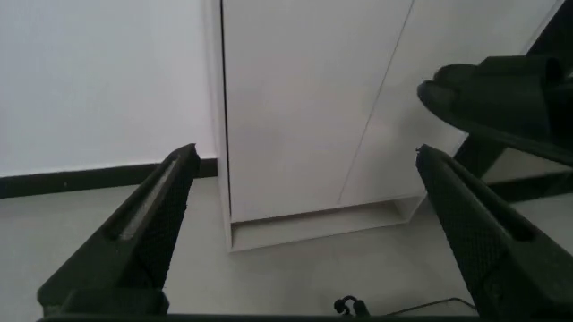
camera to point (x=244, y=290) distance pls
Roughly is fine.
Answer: about 61 cm
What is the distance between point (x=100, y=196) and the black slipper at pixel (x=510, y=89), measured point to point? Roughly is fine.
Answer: about 80 cm
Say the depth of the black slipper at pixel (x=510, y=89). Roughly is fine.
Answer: about 23 cm
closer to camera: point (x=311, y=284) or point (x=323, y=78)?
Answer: point (x=323, y=78)
